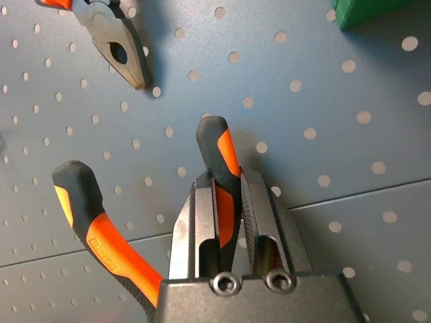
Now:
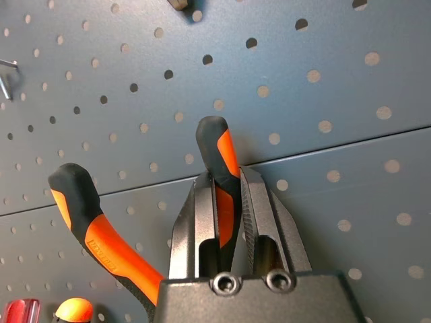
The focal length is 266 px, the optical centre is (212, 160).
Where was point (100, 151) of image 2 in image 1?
hidden
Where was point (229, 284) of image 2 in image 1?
on the gripper
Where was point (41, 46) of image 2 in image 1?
[19, 114]
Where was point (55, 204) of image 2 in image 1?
[44, 258]
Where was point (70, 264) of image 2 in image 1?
[61, 312]
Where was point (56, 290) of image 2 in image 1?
out of view
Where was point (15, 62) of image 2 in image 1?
out of view
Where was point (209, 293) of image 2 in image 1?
on the gripper
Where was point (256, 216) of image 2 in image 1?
on the gripper
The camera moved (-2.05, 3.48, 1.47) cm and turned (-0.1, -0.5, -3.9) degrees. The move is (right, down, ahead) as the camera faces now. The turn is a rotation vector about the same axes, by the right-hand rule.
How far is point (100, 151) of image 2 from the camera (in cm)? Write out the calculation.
In image 1: hidden, so can't triangulate
Depth: about 17.2 cm
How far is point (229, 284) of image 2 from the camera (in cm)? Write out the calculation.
In image 1: it moves with the camera, so can't triangulate
Depth: about 6.3 cm
